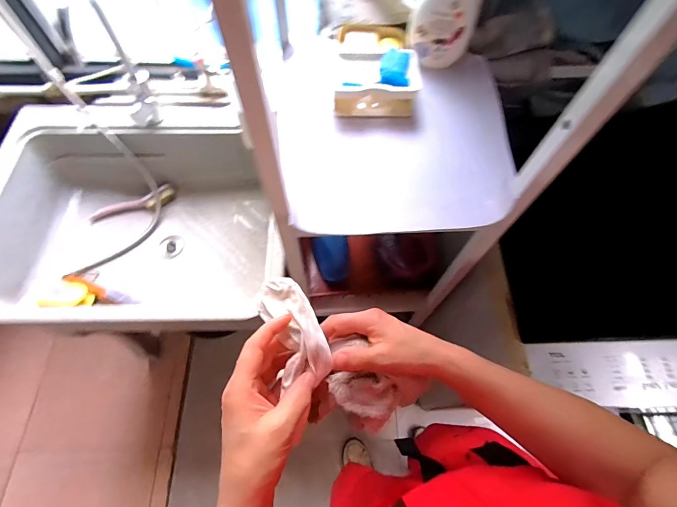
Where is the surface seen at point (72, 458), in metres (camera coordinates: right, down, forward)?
(-0.993, 0.766, 1.264)

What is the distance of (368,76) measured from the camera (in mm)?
560

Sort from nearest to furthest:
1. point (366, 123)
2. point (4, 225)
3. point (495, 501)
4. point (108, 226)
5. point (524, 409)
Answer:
point (495, 501) → point (524, 409) → point (366, 123) → point (4, 225) → point (108, 226)

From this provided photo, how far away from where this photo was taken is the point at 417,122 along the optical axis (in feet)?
1.896

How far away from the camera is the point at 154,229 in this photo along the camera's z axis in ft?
3.129

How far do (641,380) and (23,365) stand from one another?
1880 millimetres

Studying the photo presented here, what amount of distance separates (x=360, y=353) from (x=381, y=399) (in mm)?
67

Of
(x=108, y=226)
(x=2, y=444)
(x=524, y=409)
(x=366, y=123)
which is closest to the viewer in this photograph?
(x=524, y=409)

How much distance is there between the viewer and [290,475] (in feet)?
3.950

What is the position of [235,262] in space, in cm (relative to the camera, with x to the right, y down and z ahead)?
(-27.3, 2.3, 89.7)

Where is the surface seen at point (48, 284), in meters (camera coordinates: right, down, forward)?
(-0.709, 0.076, 0.829)

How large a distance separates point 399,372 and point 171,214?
33.64 inches

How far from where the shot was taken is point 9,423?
1268 mm

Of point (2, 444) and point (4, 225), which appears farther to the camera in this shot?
point (2, 444)

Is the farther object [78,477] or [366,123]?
[78,477]

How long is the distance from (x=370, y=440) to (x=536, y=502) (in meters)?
1.145

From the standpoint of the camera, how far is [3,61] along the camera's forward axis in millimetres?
830

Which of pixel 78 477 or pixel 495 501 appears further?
pixel 78 477

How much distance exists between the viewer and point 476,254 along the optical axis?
2.049 feet

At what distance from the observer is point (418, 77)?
1.799 feet

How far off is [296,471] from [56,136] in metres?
1.265

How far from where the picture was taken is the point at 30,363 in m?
1.326

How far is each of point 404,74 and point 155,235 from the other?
0.776 m
